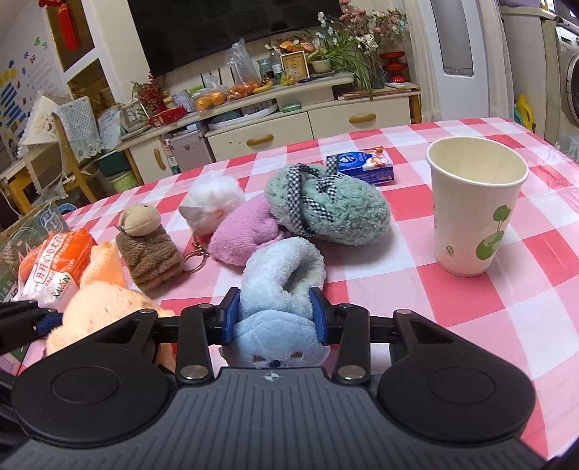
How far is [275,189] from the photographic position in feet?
0.585

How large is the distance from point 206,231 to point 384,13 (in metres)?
1.394

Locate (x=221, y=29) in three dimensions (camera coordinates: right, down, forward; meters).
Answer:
(-0.285, -1.029, 1.102)

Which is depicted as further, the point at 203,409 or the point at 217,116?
the point at 217,116

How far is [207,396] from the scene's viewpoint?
4.6 cm

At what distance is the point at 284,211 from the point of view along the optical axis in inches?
6.85

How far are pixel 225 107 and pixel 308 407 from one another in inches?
50.40

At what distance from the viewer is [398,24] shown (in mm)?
897

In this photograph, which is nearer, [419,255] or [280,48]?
[419,255]

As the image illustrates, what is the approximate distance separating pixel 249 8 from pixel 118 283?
1.448 m

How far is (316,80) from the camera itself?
108.2 centimetres

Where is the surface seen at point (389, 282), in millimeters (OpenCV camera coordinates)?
(74, 36, 162)

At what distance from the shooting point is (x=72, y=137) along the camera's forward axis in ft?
3.768

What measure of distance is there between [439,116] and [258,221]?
124.2 centimetres

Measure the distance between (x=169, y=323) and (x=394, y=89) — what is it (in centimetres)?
130.8

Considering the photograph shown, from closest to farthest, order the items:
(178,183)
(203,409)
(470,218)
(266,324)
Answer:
(203,409), (266,324), (470,218), (178,183)

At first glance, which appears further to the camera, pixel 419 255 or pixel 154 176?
pixel 154 176

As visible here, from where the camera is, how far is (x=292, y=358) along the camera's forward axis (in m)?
0.096

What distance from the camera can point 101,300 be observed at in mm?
104

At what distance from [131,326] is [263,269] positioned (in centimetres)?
6.8

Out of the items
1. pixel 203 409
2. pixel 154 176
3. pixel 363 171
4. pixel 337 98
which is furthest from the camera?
pixel 154 176

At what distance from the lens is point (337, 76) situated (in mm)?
1064

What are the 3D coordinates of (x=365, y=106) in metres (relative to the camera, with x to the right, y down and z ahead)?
(0.405, -0.548, 1.088)
